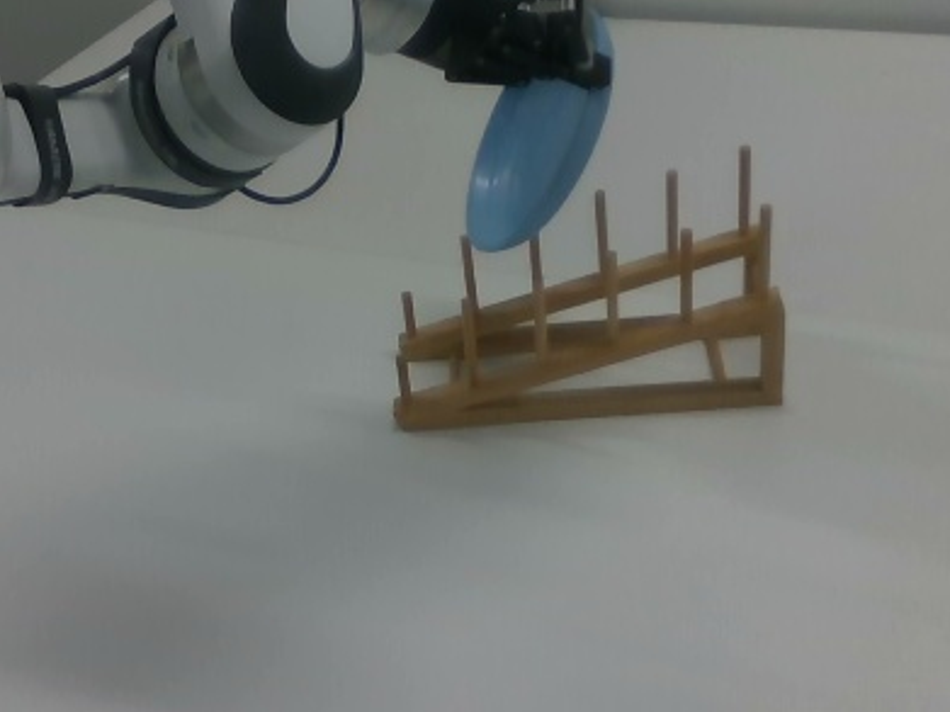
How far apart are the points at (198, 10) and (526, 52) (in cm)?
25.4
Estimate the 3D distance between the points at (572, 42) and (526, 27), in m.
0.04
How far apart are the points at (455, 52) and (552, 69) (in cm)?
10.5
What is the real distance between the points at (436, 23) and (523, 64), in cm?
10.6
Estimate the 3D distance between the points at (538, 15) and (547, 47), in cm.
4.1
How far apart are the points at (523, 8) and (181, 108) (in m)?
0.25
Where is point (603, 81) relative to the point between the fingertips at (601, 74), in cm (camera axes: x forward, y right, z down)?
-1.2, 0.0, 0.7
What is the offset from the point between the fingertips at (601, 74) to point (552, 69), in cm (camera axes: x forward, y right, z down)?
-2.5, -3.7, 0.1
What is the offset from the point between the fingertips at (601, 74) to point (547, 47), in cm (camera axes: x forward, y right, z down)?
-5.3, -4.4, -0.9
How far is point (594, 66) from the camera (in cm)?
99.9
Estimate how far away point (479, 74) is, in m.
1.01
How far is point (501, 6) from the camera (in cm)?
92.2
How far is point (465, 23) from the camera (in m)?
0.91
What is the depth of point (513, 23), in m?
0.93
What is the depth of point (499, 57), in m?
0.98
